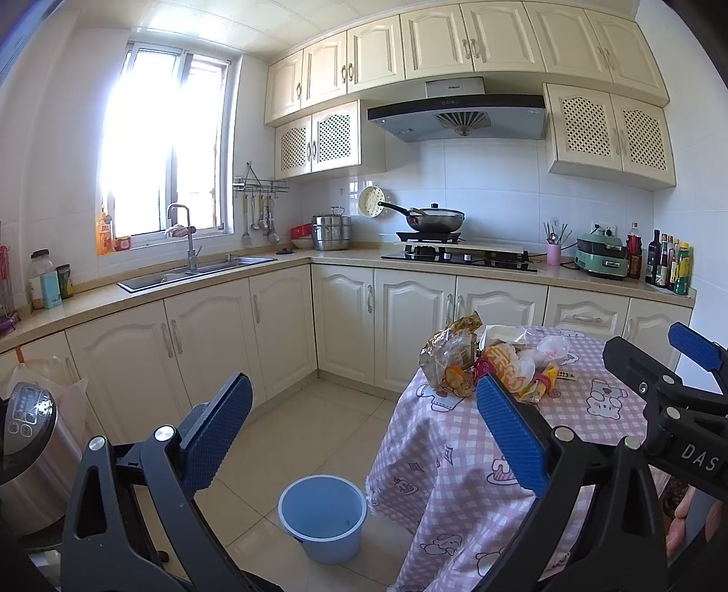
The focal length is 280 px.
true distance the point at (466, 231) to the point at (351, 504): 1.55 m.
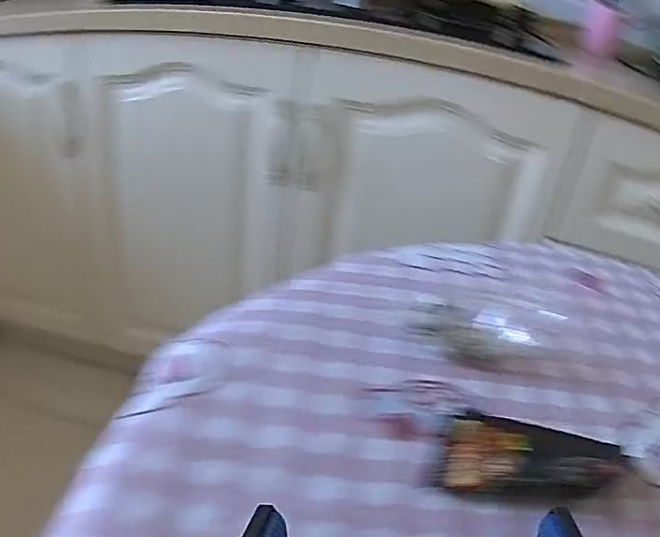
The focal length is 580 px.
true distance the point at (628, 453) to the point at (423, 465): 0.11 m.
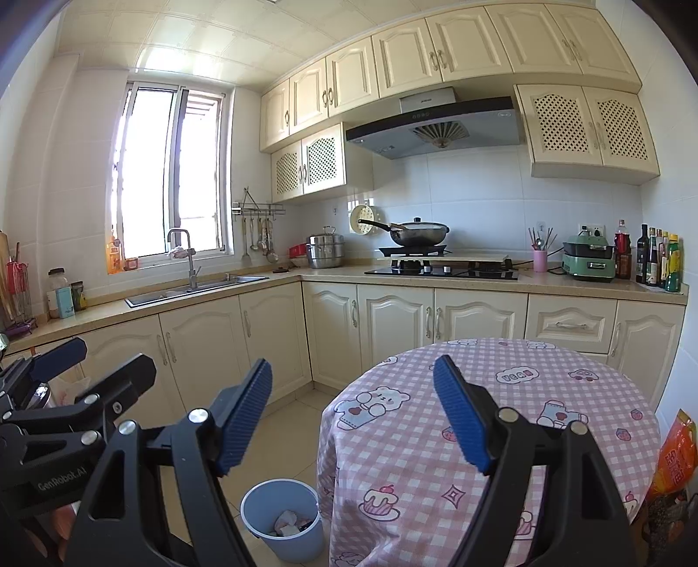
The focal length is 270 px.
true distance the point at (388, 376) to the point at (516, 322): 0.72 m.
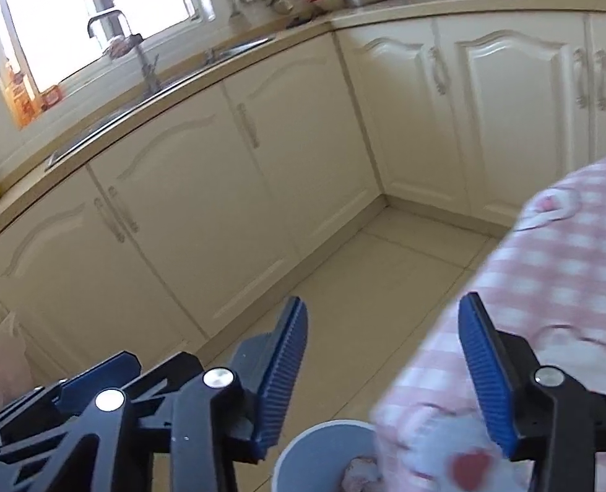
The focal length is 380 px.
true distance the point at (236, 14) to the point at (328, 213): 0.98 m.
